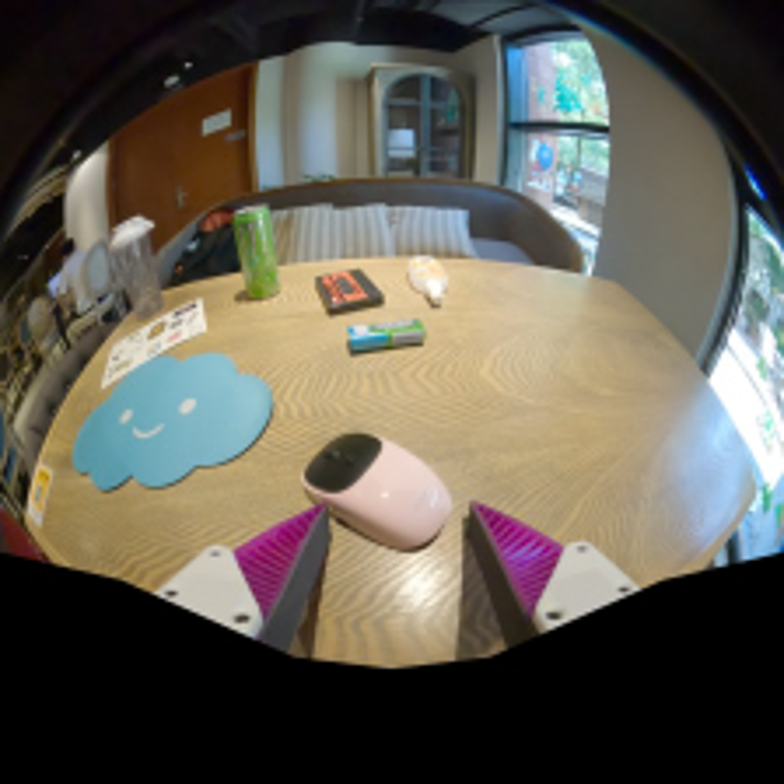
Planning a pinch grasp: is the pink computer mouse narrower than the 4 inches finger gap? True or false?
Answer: True.
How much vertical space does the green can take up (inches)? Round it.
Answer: 5
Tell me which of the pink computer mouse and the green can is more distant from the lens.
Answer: green can
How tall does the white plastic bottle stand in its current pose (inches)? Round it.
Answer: 1
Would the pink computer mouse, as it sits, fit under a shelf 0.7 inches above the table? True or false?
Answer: False.
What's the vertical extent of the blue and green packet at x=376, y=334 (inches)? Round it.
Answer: 1
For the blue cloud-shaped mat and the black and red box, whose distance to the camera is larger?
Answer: black and red box
